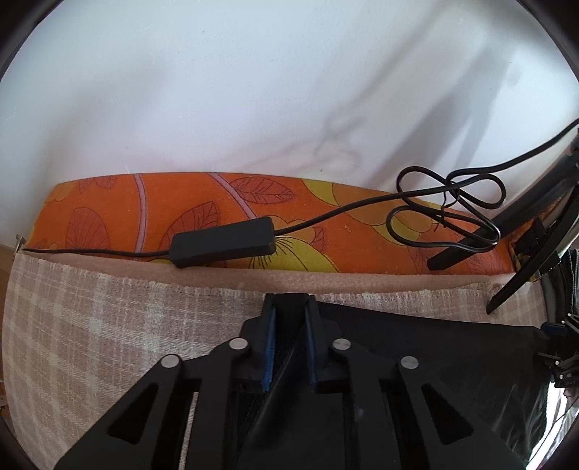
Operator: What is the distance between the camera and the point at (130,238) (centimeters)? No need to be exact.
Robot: 14cm
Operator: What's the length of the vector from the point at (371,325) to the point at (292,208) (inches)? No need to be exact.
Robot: 4in
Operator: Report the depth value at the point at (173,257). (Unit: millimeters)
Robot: 132mm
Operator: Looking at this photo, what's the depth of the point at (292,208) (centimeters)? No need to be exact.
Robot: 18cm
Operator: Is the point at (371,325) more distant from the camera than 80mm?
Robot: yes
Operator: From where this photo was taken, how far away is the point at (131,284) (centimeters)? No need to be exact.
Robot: 12cm
